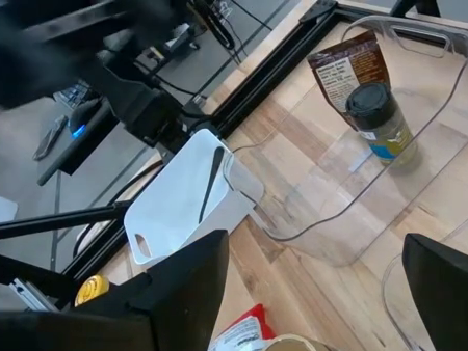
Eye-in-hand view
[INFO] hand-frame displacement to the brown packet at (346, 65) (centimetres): right: 5.6, up: 5.2, forward: 29.7
